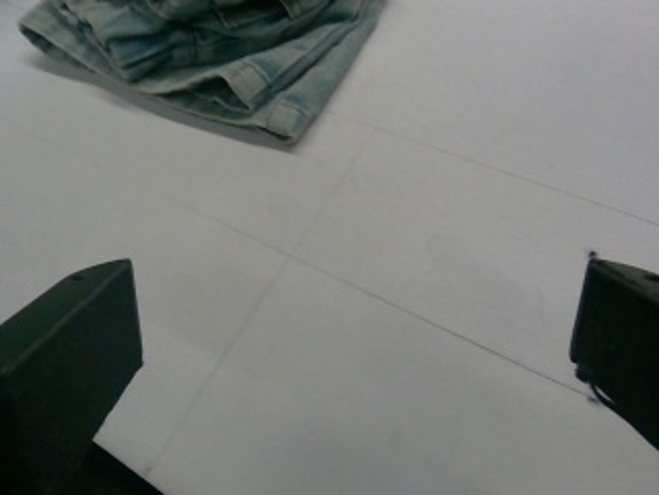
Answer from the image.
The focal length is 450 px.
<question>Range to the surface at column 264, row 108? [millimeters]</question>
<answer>244 millimeters</answer>
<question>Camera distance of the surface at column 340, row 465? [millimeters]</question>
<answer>166 millimeters</answer>
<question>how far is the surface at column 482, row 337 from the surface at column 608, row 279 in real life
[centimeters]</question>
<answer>10.7 centimeters</answer>
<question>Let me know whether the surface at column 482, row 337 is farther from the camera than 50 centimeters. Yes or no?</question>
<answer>No</answer>
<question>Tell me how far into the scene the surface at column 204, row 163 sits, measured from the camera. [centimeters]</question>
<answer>24.4 centimeters</answer>
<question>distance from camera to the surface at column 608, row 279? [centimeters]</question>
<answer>8.6 centimeters</answer>
